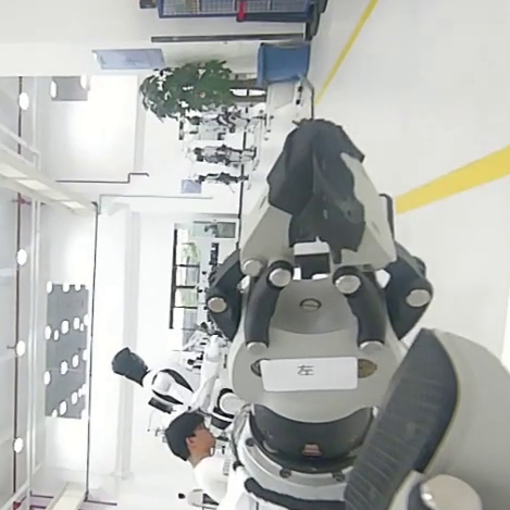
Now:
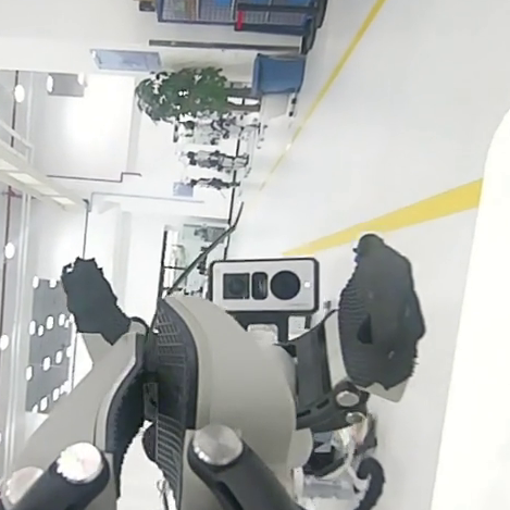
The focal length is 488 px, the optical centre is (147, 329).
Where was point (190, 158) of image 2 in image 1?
[197, 154]
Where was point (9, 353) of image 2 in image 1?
[26, 359]
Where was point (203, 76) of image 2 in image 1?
[207, 70]
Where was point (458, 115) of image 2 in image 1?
[476, 87]
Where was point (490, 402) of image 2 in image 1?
out of view
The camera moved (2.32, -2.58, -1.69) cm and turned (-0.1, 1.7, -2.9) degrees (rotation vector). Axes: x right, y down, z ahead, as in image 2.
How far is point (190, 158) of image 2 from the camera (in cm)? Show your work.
Match in image 1: (197, 154)
Lens distortion: small
Corrected for the turn = (197, 154) rotated by (0.1, -1.7, 2.9) degrees = (191, 156)
Parallax in y = 156 - 158 = -2 px, too small to triangulate
Estimated depth ≈ 731.9 cm
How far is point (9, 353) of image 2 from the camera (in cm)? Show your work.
Match in image 1: (26, 359)
Lens distortion: small
Corrected for the turn = (26, 359) rotated by (0.1, -1.7, 2.9) degrees = (9, 352)
Parallax in y = 352 - 353 = -1 px, too small to triangulate
Estimated depth ≈ 847.5 cm
